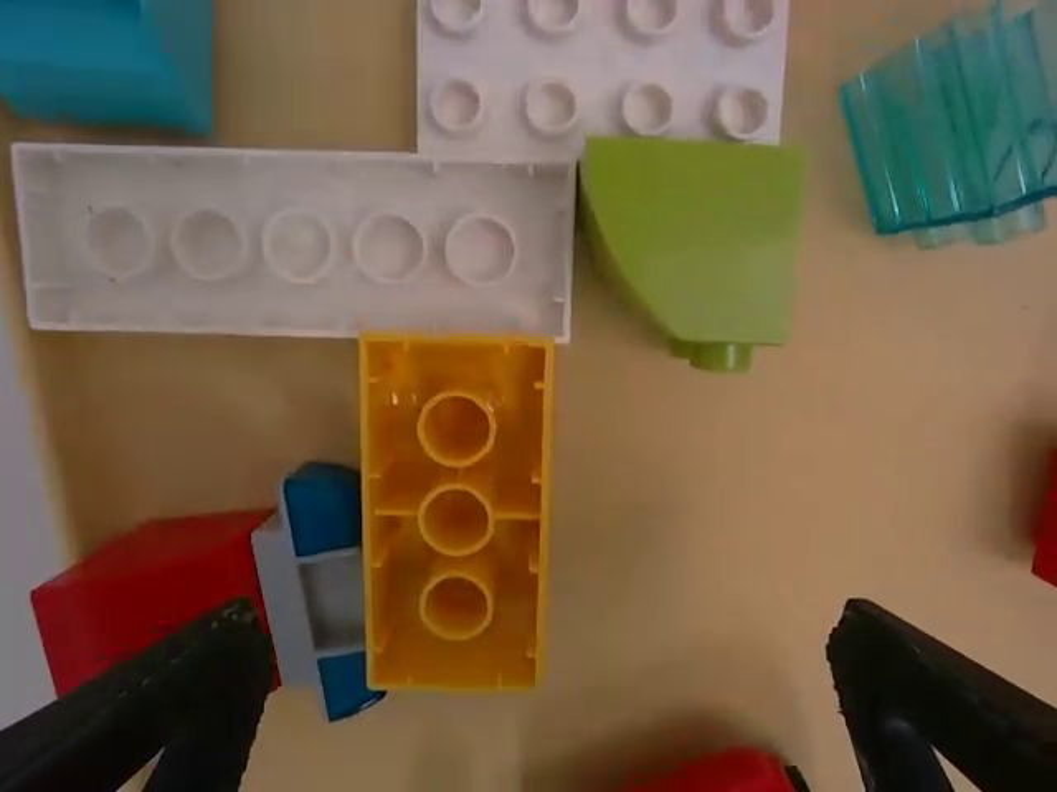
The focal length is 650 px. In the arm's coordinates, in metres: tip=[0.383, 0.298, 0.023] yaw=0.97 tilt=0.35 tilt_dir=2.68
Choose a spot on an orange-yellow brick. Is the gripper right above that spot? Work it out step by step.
Orange-yellow brick: at (458, 517)
Spot straight below the gripper: (551, 582)
Offset right in the picture ≈ -0.017 m
Offset up in the picture ≈ 0.011 m
Picture right, in the arm's axes = (cos(yaw), sin(yaw)) = (cos(0.97), sin(0.97)) = (0.565, 0.825)
Picture up, in the arm's axes = (-sin(yaw), cos(yaw)) = (-0.825, 0.565)
Move = offset right * picture right + offset up * picture up = -0.017 * (0.565, 0.825) + 0.011 * (-0.825, 0.565) = (-0.019, -0.008) m
Goal = tip + move = (0.383, 0.298) + (-0.019, -0.008) = (0.364, 0.290) m
Length of the move = sqrt((-0.019)^2 + (-0.008)^2) = 0.021 m
Lined up (within 0.02 m)? 0.021 >= 0.02, so no
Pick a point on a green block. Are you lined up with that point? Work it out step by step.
Green block: at (709, 240)
Spot straight below the gripper: (551, 582)
Offset right in the picture ≈ 0.024 m
Offset up in the picture ≈ 0.058 m
Picture right, in the arm's axes = (cos(yaw), sin(yaw)) = (cos(0.97), sin(0.97)) = (0.565, 0.825)
Picture up, in the arm's axes = (-sin(yaw), cos(yaw)) = (-0.825, 0.565)
Move = offset right * picture right + offset up * picture up = 0.024 * (0.565, 0.825) + 0.058 * (-0.825, 0.565) = (-0.034, 0.053) m
Goal = tip + move = (0.383, 0.298) + (-0.034, 0.053) = (0.349, 0.351) m
Length of the move = sqrt((-0.034)^2 + 0.053^2) = 0.063 m
Lined up (within 0.02 m)? 0.063 >= 0.02, so no
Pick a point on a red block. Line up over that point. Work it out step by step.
Red block: at (157, 599)
Spot straight below the gripper: (551, 582)
Offset right in the picture ≈ -0.069 m
Offset up in the picture ≈ -0.001 m
Picture right, in the arm's axes = (cos(yaw), sin(yaw)) = (cos(0.97), sin(0.97)) = (0.565, 0.825)
Picture up, in the arm's axes = (-sin(yaw), cos(yaw)) = (-0.825, 0.565)
Move = offset right * picture right + offset up * picture up = -0.069 * (0.565, 0.825) + (-0.001) * (-0.825, 0.565) = (-0.038, -0.057) m
Goal = tip + move = (0.383, 0.298) + (-0.038, -0.057) = (0.345, 0.241) m
Length of the move = sqrt((-0.038)^2 + (-0.057)^2) = 0.069 m
Lined up already (within 0.02 m)? 0.069 >= 0.02, so no
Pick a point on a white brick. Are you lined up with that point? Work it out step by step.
White brick: at (299, 243)
Spot straight below the gripper: (551, 582)
Offset right in the picture ≈ -0.045 m
Offset up in the picture ≈ 0.061 m
Picture right, in the arm's axes = (cos(yaw), sin(yaw)) = (cos(0.97), sin(0.97)) = (0.565, 0.825)
Picture up, in the arm's axes = (-sin(yaw), cos(yaw)) = (-0.825, 0.565)
Move = offset right * picture right + offset up * picture up = -0.045 * (0.565, 0.825) + 0.061 * (-0.825, 0.565) = (-0.076, -0.003) m
Goal = tip + move = (0.383, 0.298) + (-0.076, -0.003) = (0.307, 0.295) m
Length of the move = sqrt((-0.076)^2 + (-0.003)^2) = 0.076 m
Lined up (within 0.02 m)? 0.076 >= 0.02, so no
